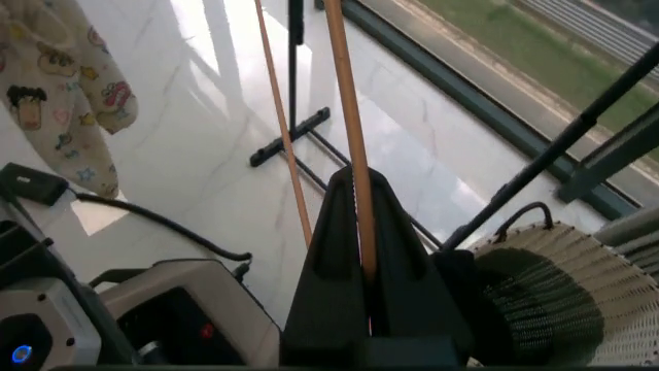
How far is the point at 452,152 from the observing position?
145.3cm

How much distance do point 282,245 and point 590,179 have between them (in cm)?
118.8

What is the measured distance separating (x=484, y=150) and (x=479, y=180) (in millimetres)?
161

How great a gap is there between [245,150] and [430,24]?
104.1 centimetres

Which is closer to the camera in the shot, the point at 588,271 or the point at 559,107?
the point at 588,271

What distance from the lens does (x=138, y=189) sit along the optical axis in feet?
3.960

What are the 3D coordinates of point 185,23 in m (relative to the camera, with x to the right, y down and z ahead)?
(-0.730, -0.829, 1.686)

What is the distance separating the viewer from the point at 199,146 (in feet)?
4.383

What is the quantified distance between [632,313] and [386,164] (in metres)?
0.866

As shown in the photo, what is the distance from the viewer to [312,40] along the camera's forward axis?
1718 mm

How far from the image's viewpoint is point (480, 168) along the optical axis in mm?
1423

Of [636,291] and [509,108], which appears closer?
[636,291]

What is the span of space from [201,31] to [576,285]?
1.858 metres

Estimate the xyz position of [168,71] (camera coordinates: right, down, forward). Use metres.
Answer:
(-0.735, -0.522, 1.513)

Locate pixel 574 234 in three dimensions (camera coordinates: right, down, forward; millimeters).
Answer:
(622, 123, 841)

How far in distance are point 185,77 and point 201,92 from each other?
116 mm

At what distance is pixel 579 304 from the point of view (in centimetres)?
91.0

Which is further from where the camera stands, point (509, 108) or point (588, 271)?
point (509, 108)

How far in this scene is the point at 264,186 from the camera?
129.1 centimetres

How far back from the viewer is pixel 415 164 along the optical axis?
4.614 ft

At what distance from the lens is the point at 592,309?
88.1 cm
